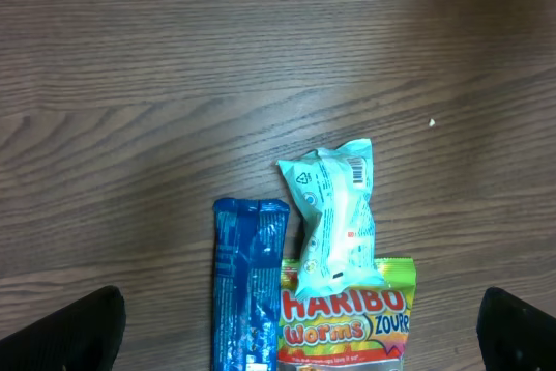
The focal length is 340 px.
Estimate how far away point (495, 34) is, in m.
0.327
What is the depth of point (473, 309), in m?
0.339
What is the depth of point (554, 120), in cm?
34.5
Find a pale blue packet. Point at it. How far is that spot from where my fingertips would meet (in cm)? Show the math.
Where the fingertips would meet: at (292, 306), depth ≈ 9.5 cm
Pale blue packet: at (328, 176), depth ≈ 26.4 cm
Ahead = object depth - fingertip depth = 26.4 - 9.5 = 16.9 cm
Right of the fingertips ≈ 2.6 cm
Down from the fingertips ≈ -4.2 cm
Total distance = sqrt(ahead^2 + right^2 + down^2) = sqrt(16.9^2 + 2.6^2 + (-4.2)^2) = 17.6 cm
